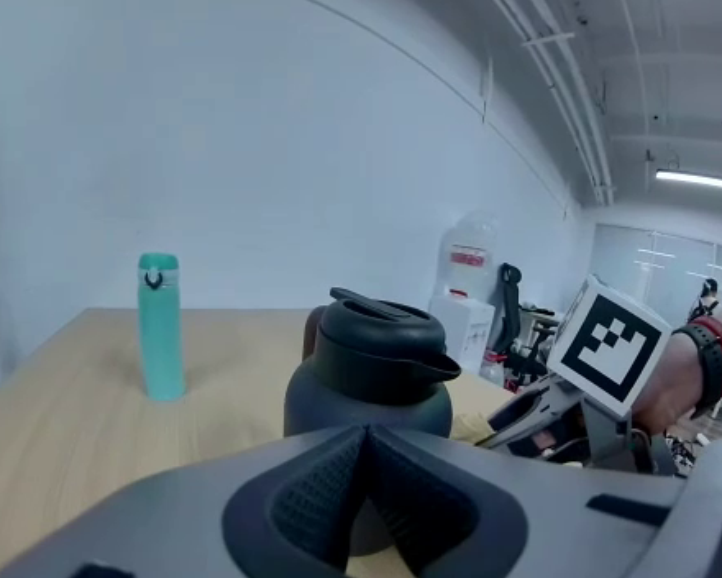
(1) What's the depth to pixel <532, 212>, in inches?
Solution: Around 91.4 in.
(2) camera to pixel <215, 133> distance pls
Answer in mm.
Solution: Looks like 750 mm.
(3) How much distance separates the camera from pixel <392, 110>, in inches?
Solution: 45.0 in from the camera.
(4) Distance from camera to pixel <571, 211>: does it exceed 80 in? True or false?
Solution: true
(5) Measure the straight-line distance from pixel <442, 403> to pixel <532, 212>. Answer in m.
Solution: That's roughly 2.942 m.
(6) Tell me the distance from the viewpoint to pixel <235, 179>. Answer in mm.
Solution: About 823 mm from the camera.
